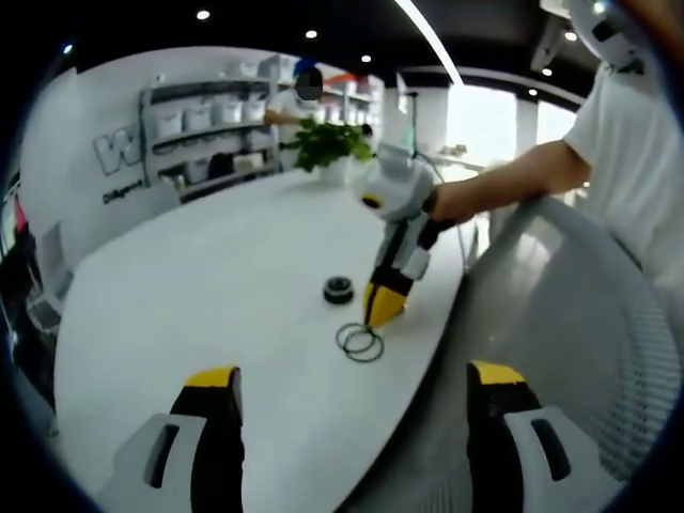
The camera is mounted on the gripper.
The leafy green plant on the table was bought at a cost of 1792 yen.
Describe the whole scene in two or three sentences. A long white table with a curved edge fills much of a bright room with a dark ceiling and small spotlights. A person in a white shirt holds a grey, black and yellow gripper tool over the table, near some thin dark rings and a small round black object. Behind the table are a leafy green plant, another person and shelves lined with containers.
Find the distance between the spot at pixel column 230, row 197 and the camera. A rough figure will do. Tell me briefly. Around 0.9 m.
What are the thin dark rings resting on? The white table
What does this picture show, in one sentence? It shows a wide-angle view of a person using a hand-held gripper with a yellow tip at a white table in a room with shelves.
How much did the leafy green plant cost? 1792 yen
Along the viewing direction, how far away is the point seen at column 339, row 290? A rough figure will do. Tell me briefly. It's about 0.3 m away.
